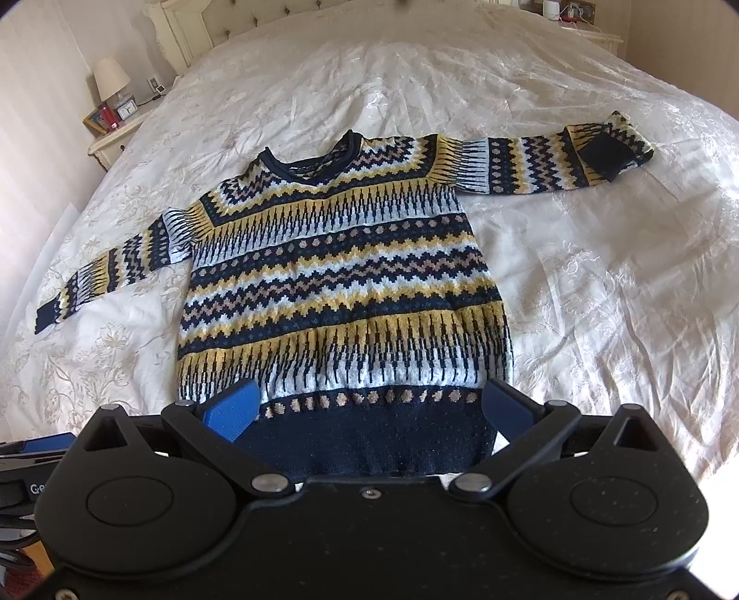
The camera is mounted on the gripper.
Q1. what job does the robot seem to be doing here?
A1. it looks like it's folding or handling a piece of clothing.

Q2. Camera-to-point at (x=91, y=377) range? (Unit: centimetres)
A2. approximately 36.0 centimeters

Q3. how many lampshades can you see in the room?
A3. there's one lampshade.

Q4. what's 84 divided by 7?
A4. it's 12

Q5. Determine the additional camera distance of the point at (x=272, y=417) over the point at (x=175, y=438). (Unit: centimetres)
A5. approximately 24.0 centimeters

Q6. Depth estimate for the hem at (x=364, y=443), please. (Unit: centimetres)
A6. approximately 29.8 centimeters

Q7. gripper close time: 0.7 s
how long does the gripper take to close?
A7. it takes 0.7 s.

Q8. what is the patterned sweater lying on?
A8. a bed with a pale bedspread

